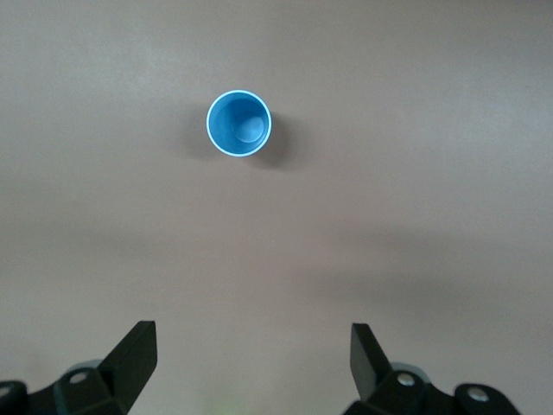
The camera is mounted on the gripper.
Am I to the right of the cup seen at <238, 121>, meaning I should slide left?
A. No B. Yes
B

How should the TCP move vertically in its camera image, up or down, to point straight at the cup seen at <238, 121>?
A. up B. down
A

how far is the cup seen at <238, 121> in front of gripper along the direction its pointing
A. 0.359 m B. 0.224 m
A

